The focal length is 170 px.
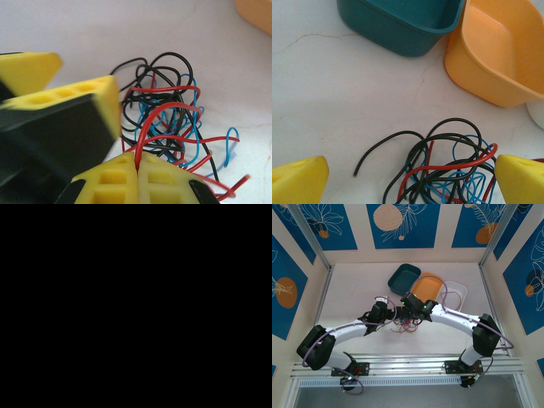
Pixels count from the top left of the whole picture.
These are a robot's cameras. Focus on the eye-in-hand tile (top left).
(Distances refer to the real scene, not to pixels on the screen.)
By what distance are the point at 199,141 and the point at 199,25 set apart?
5.47 inches

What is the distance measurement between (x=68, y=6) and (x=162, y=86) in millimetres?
206

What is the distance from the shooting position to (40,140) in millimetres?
65

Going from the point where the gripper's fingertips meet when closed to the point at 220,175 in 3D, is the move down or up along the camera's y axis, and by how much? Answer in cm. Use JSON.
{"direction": "down", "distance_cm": 5.0}

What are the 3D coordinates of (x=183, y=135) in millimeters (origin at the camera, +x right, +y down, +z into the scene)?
(58, 40, 200)

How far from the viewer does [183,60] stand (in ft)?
0.672

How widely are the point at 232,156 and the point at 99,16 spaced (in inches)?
10.16

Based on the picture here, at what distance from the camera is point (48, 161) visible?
7.2 cm

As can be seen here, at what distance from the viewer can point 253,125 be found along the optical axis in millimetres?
181

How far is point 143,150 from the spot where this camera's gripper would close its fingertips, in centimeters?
11.0

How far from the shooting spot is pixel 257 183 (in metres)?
0.177

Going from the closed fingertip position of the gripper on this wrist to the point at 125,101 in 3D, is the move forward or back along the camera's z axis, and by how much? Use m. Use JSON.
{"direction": "forward", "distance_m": 0.118}

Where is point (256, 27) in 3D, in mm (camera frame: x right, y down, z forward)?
(135, -83, 183)

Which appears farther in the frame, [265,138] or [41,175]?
[265,138]

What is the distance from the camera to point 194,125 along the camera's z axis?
0.608ft

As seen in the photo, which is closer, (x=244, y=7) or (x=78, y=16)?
(x=244, y=7)

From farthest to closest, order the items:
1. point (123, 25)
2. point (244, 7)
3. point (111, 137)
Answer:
point (123, 25) → point (244, 7) → point (111, 137)

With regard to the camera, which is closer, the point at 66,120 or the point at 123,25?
the point at 66,120

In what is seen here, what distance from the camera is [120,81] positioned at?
0.234m

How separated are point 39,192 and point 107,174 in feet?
0.116

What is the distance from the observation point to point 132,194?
5.6cm

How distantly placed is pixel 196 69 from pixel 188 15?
0.070 metres

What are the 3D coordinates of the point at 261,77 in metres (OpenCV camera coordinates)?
(0.137, -0.026, 0.180)

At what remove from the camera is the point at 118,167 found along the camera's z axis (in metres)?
0.073

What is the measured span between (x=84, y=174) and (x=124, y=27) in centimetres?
21.6

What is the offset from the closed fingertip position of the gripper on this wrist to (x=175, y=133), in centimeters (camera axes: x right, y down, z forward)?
(4.5, 0.3, 9.8)

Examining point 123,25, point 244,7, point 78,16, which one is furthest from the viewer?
point 78,16
